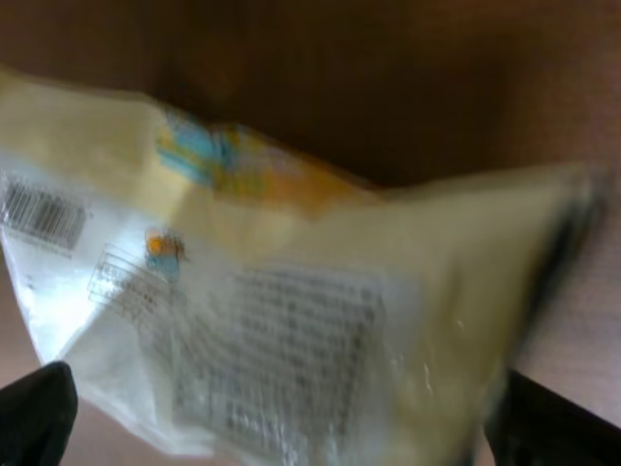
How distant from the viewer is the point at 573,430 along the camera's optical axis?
0.07 meters

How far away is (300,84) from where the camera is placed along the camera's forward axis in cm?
14.6

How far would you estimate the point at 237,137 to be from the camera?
0.15 m

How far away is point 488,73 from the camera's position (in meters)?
0.12

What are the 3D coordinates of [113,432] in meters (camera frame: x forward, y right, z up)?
(0.247, -0.121, -0.123)

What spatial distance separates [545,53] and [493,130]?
2.3 centimetres

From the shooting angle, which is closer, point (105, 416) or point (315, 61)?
point (315, 61)

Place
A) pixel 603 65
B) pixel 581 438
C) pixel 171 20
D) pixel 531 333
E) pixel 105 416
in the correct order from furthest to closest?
pixel 105 416 → pixel 171 20 → pixel 531 333 → pixel 603 65 → pixel 581 438

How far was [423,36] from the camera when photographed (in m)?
0.13

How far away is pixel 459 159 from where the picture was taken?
13.1cm

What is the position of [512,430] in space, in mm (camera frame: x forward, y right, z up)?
(87, 40, -39)

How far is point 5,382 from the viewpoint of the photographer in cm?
29.2

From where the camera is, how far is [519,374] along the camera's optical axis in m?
0.09

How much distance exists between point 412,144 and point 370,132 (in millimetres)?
14

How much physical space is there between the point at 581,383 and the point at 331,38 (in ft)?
0.43

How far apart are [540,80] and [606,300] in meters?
0.06

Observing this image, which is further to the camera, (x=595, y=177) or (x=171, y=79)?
(x=171, y=79)
